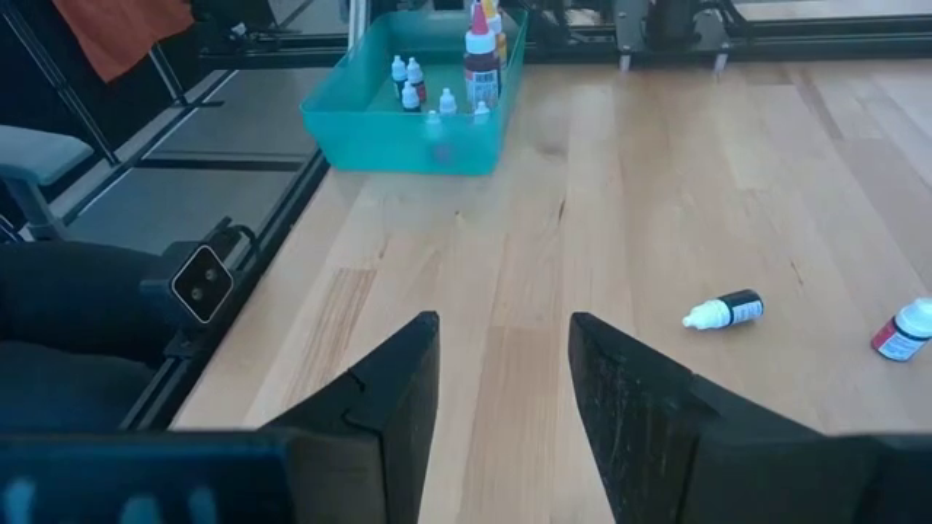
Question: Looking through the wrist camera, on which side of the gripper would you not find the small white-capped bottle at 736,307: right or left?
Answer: left

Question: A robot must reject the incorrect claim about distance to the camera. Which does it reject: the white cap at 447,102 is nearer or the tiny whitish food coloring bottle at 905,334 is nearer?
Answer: the white cap is nearer

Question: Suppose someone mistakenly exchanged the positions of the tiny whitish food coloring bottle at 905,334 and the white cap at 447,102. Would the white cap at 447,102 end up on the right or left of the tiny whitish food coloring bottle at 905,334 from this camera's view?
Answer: right

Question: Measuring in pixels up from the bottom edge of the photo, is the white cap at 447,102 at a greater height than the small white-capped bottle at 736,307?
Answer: yes

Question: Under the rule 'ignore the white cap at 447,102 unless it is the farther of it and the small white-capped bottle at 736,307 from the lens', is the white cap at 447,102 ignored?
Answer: no

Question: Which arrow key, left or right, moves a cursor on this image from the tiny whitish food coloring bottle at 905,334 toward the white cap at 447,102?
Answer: left

